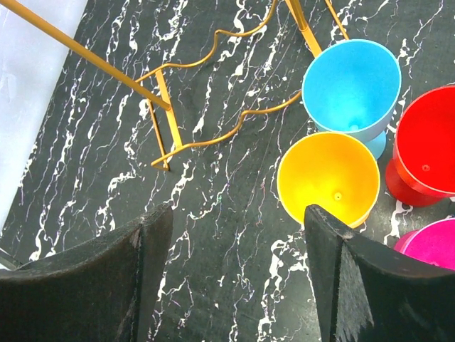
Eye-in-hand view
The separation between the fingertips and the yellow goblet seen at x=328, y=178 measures twenty centimetres.
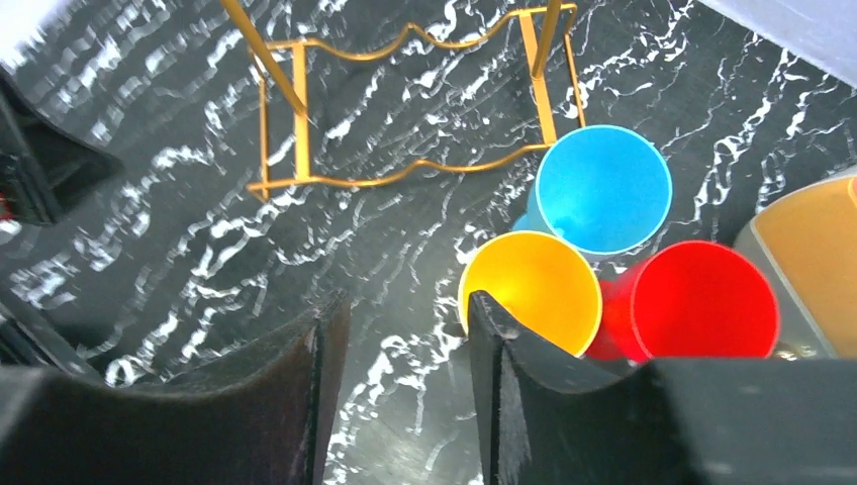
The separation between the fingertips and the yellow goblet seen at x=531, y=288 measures nineteen centimetres.
